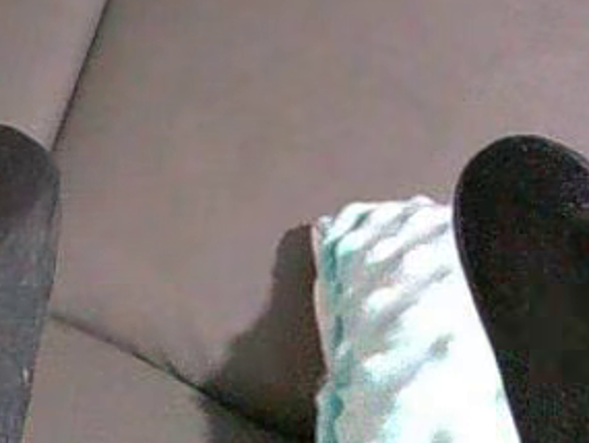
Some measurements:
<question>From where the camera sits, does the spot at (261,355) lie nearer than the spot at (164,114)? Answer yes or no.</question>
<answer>Yes</answer>
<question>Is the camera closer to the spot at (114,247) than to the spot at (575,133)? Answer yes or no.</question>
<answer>Yes</answer>
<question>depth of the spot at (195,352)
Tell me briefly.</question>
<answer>Looks like 329 mm.</answer>
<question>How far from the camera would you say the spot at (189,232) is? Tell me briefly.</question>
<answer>About 357 mm.</answer>
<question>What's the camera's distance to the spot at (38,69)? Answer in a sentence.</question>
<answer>Its depth is about 400 mm.</answer>
